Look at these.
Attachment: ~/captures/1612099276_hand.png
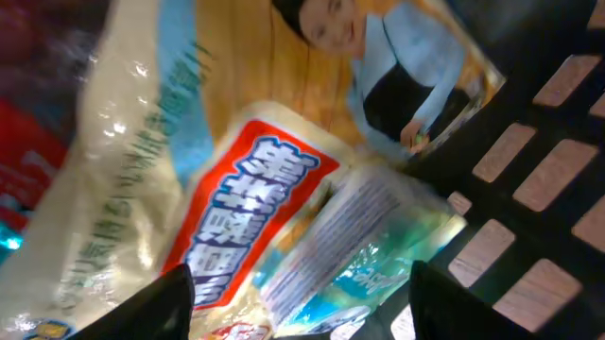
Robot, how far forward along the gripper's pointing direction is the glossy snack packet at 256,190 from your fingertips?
1.7 cm
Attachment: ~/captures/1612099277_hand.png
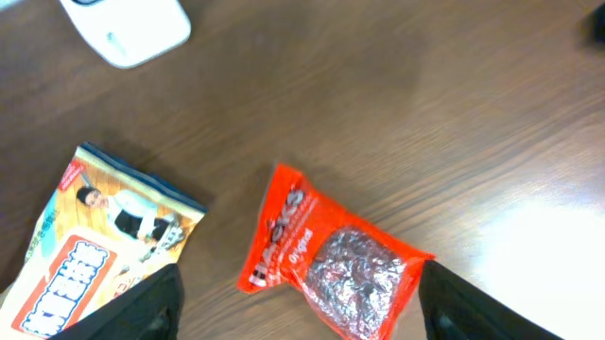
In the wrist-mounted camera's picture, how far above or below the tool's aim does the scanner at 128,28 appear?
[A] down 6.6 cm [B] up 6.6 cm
B
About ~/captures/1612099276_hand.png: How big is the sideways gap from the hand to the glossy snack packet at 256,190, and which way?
left 1.5 cm
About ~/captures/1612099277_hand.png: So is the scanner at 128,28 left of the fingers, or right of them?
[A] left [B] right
A
